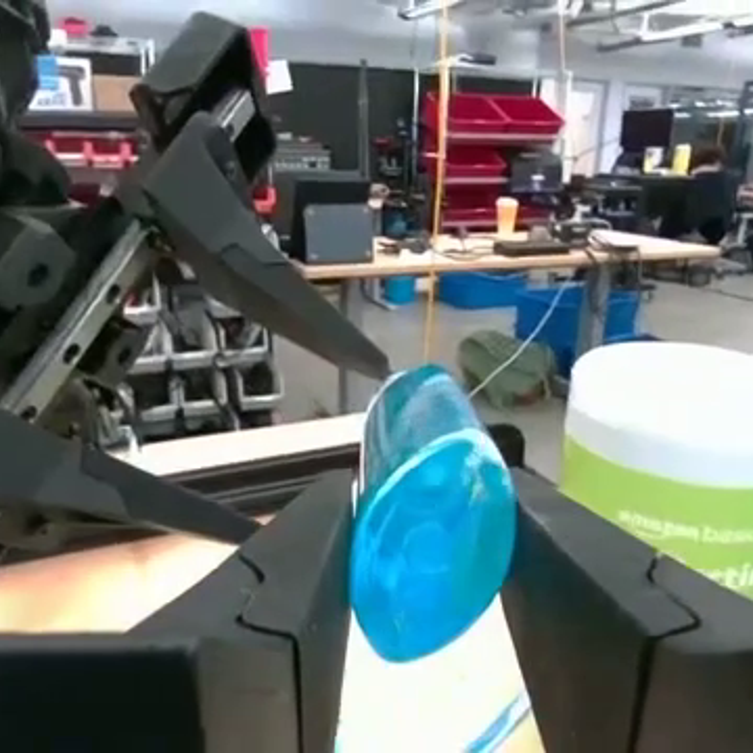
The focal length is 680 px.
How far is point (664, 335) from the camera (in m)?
3.979
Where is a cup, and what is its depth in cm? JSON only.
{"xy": [507, 206], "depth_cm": 283.1}
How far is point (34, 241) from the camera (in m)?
0.166
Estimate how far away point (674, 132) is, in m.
4.925
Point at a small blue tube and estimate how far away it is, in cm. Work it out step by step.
Location: (431, 532)
Edge pixels: (358, 506), (516, 524)
Size in the image = sqrt((516 - 358)^2 + (524 - 506)^2) = 159 px
True size ≈ 2.1 cm
Distance = focal length * true size / size in the image = 680 * 2.1 / 159 = 9.0 cm
